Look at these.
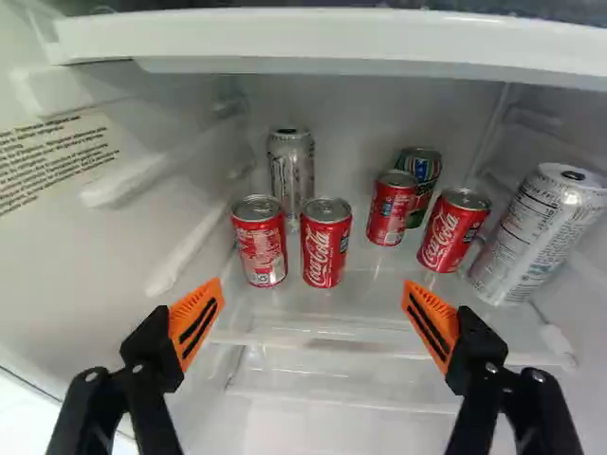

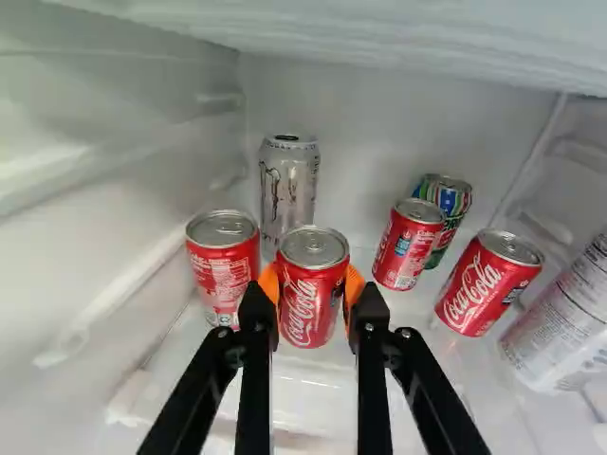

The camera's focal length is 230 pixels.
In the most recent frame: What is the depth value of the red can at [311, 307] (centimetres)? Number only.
13.4

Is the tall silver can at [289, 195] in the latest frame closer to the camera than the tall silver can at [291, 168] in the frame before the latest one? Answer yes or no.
yes

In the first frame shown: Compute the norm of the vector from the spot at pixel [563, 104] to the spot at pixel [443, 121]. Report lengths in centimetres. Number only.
12.7

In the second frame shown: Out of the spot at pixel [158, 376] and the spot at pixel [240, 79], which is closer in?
spot at pixel [158, 376]

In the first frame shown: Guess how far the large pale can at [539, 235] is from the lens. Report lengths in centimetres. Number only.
20.2

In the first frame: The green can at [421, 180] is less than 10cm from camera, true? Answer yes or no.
no

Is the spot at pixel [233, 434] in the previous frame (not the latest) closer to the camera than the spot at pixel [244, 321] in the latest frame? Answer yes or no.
no

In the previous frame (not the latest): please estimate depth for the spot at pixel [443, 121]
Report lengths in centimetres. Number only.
33.1

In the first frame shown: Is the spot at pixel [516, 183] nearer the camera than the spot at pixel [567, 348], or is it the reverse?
spot at pixel [567, 348]

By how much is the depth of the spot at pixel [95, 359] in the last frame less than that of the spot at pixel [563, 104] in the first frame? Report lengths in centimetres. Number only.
9.6

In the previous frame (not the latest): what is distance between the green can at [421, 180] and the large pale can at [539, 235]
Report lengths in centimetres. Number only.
15.5

